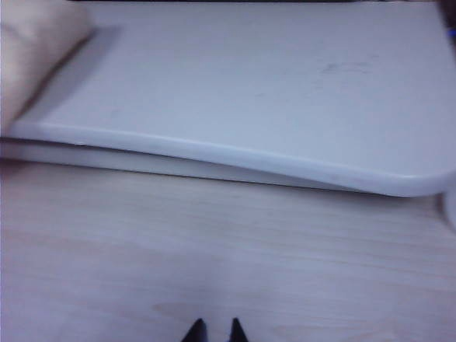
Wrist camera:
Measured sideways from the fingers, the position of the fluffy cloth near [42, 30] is 18.3 centimeters to the left.
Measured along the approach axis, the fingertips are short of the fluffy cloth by 27.1 centimeters.
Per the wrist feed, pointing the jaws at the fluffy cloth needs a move up.
